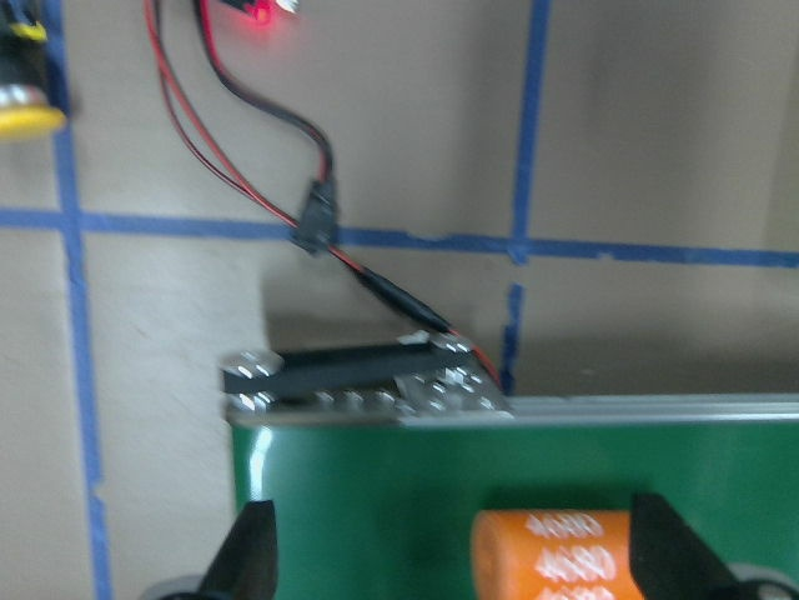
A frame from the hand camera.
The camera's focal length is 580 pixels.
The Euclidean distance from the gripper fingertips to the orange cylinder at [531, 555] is 12 cm.
